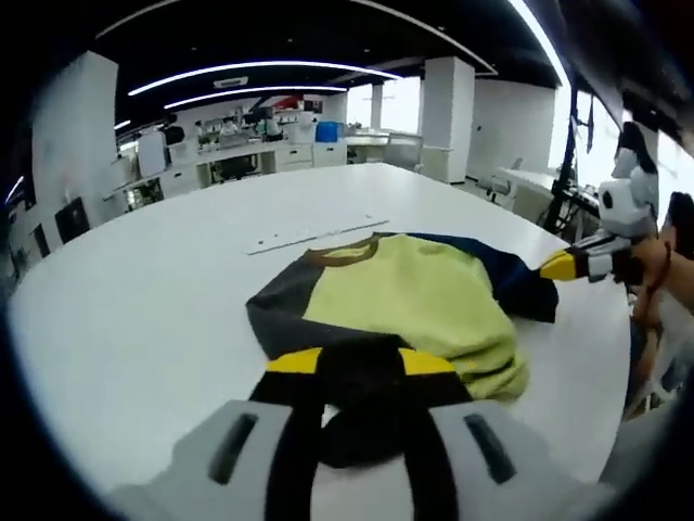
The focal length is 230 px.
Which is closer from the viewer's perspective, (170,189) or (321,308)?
(321,308)

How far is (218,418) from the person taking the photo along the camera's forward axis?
0.159 ft

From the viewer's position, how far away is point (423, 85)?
14.053ft

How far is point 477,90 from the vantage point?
3638 mm

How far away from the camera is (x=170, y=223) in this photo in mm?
472

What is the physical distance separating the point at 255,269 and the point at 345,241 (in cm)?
16.4

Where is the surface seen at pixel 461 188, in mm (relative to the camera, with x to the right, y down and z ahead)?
(1951, -1261, 3841)

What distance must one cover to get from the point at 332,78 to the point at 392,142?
5423 mm

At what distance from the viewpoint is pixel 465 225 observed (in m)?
0.50

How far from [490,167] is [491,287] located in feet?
16.96

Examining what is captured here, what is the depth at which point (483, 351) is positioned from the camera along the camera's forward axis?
16.2 cm

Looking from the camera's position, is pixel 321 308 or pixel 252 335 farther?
pixel 321 308

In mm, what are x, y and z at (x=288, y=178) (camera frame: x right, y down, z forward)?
(-257, -292, 805)

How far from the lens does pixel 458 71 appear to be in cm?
296.7

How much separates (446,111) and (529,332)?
14.984ft

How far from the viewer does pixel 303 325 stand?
0.670 ft

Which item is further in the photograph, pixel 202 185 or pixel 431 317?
pixel 202 185
